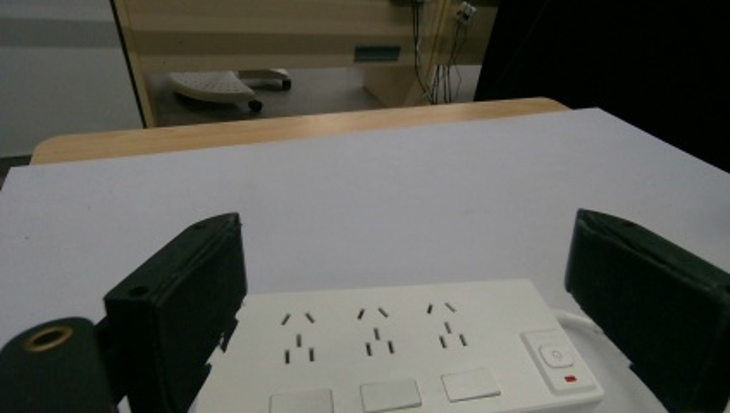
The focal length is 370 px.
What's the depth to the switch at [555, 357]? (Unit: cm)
21.4

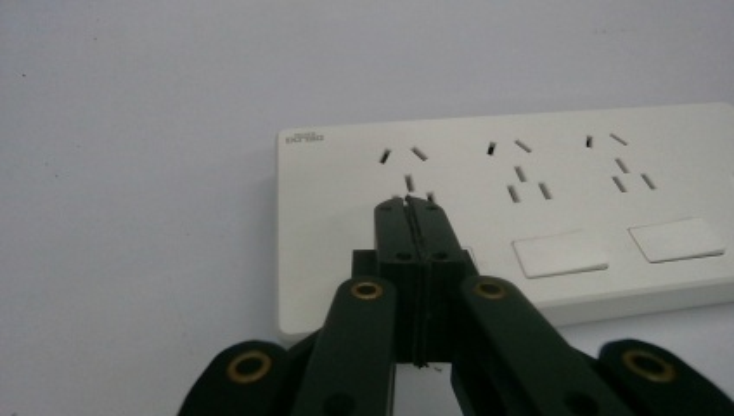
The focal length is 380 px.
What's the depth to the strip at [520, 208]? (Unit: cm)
13.5

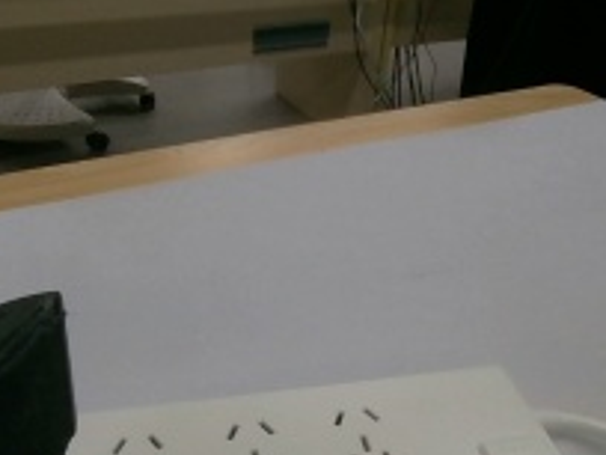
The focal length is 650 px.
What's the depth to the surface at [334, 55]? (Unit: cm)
187.3

